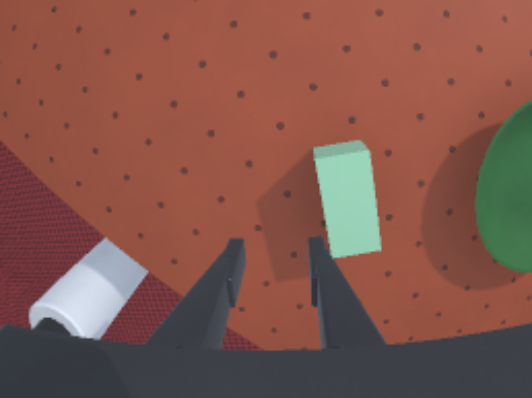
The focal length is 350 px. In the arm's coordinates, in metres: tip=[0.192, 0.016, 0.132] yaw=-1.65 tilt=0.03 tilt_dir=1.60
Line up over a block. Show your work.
Block: pixel (347, 199)
Where the gripper would land: (289, 172)
Error right in the picture ≈ 0.042 m
Error up in the picture ≈ -0.009 m
Picture right, in the arm's axes = (cos(yaw), sin(yaw)) = (cos(-1.65), sin(-1.65)) = (-0.079, -0.997)
Picture up, in the arm's axes = (-sin(yaw), cos(yaw)) = (0.997, -0.079)
Move = error right · picture right + error up · picture up = 0.042 · (-0.079, -0.997) + (-0.009) · (0.997, -0.079) = (-0.012, -0.041) m
Goal = tip + move = (0.192, 0.016) + (-0.012, -0.041) = (0.180, -0.025) m
Distance to move = √((-0.012)² + (-0.041)²) = 0.043 m
Lined up to begin with (within 0.02 m)? 0.043 ≥ 0.02, so no
